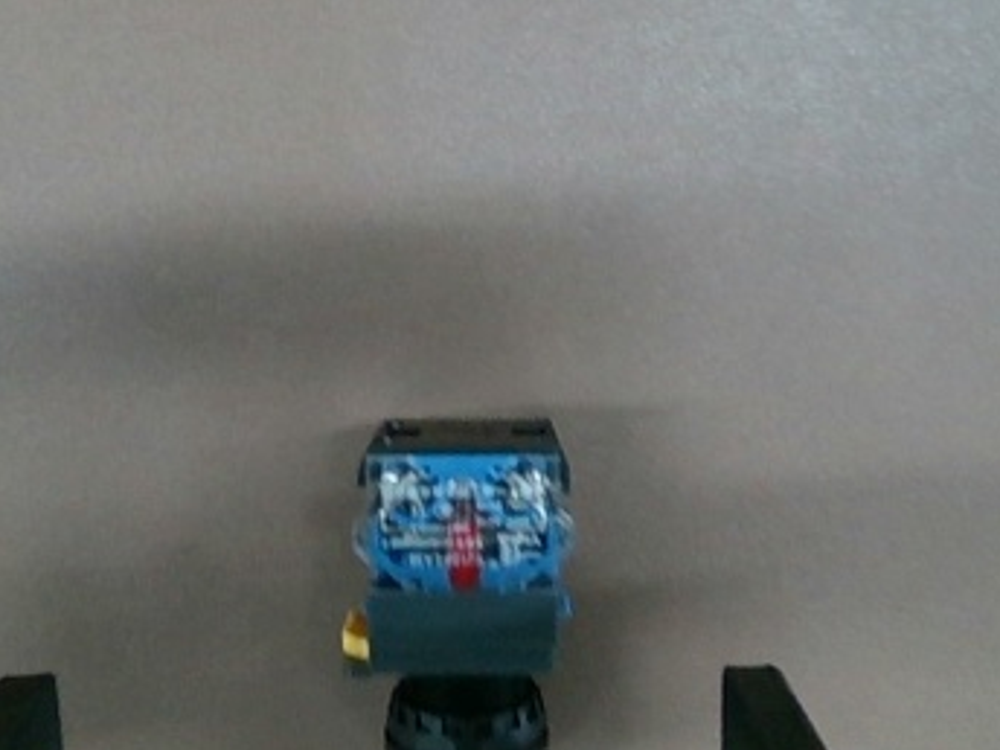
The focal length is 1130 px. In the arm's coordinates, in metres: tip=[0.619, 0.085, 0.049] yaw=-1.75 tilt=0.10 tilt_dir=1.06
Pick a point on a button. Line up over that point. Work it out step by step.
Button: at (460, 661)
Where the gripper would land: (411, 633)
Gap right in the image ~ 0.008 m
Gap up in the image ~ -0.006 m
Image right, in the arm's axes = (cos(yaw), sin(yaw)) = (cos(-1.75), sin(-1.75)) = (-0.178, -0.984)
Image up, in the arm's axes = (-sin(yaw), cos(yaw)) = (0.984, -0.178)
Move = gap right * image right + gap up * image up = 0.008 * (-0.178, -0.984) + (-0.006) * (0.984, -0.178) = (-0.007, -0.007) m
Target = tip + move = (0.619, 0.085) + (-0.007, -0.007) = (0.612, 0.078) m
Length of the move = sqrt((-0.007)**2 + (-0.007)**2) = 0.010 m
Lined up before moving (within 0.02 m)? 0.010 < 0.02, so yes
